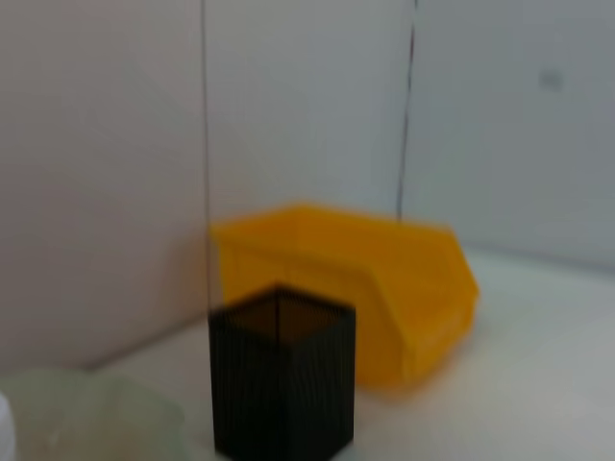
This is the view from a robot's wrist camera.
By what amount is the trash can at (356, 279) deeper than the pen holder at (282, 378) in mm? roughly 104 millimeters
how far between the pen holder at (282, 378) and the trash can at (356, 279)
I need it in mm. roughly 128 millimeters
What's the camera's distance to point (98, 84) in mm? roughly 479 millimeters
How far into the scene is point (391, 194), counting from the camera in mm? roughly 906 millimeters
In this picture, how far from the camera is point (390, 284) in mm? roughly 583 millimeters
